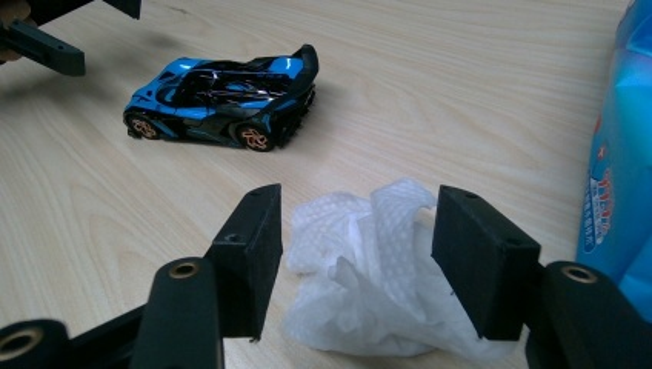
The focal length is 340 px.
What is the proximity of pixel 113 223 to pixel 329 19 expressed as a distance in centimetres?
24.3

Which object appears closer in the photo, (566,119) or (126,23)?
(566,119)

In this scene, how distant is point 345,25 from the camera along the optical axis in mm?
293

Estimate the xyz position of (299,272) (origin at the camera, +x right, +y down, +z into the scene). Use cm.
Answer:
(-1.2, 3.9, 14.7)

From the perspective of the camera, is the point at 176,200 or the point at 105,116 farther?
the point at 105,116

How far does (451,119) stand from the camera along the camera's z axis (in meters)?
0.196

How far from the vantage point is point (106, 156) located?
23.6 cm

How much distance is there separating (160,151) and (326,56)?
14.4cm

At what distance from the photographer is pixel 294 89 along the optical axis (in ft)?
0.657

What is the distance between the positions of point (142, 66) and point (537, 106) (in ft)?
1.073

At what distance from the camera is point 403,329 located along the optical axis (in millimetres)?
99

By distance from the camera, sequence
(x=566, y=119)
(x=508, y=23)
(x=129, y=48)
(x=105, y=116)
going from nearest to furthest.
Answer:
(x=566, y=119) → (x=508, y=23) → (x=105, y=116) → (x=129, y=48)

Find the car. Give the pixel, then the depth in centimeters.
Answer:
(222, 96), 20.8 centimeters

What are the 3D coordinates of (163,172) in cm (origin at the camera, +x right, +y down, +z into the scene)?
(-10.3, -0.7, 21.3)

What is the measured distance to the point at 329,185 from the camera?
7.16 inches

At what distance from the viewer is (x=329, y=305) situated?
120 mm

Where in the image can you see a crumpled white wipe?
[369, 260]

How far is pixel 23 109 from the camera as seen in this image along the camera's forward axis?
0.994ft

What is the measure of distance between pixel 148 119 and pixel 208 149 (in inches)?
1.79
